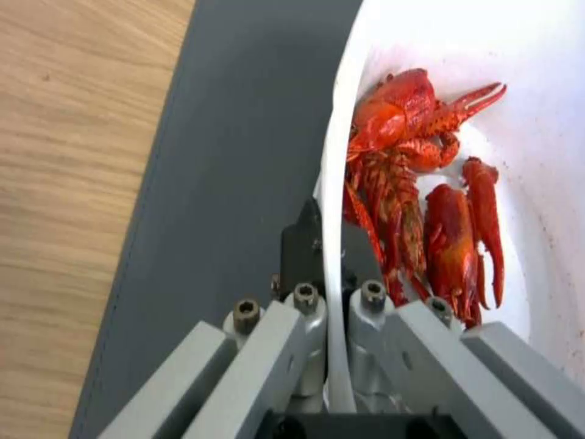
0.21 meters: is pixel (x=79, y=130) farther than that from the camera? No.
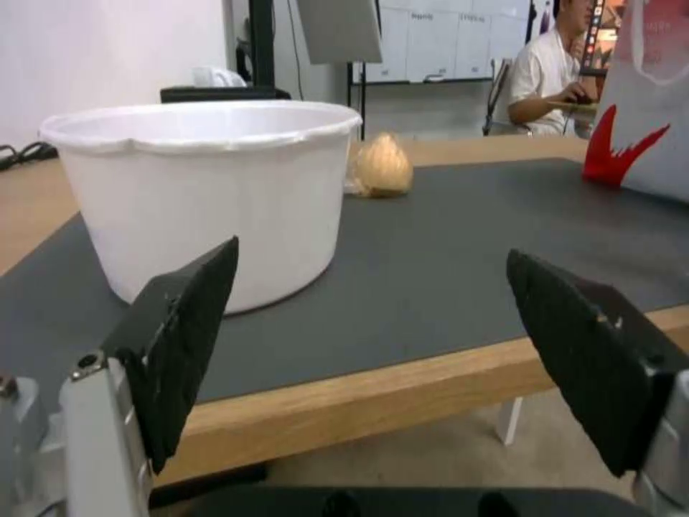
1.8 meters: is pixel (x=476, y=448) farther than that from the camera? No.
